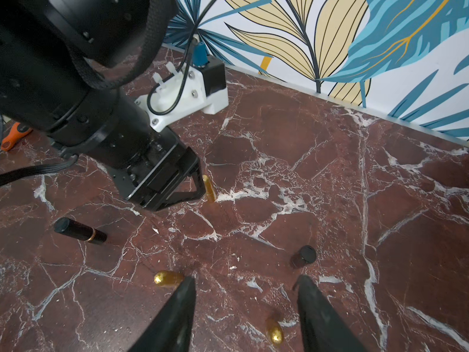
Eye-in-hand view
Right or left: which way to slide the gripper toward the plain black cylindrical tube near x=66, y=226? Left
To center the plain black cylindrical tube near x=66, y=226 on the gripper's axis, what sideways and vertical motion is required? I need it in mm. Left: 239mm; down: 89mm
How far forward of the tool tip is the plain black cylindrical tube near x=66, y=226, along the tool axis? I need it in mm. 142mm
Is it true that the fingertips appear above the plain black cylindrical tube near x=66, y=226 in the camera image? No
